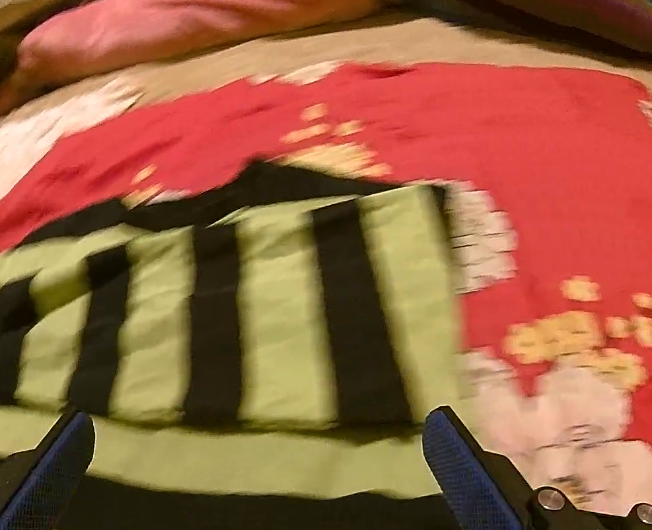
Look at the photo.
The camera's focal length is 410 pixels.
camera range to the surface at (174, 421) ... 204 millimeters.
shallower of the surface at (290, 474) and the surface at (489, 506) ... The surface at (489, 506).
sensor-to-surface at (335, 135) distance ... 375 millimeters.
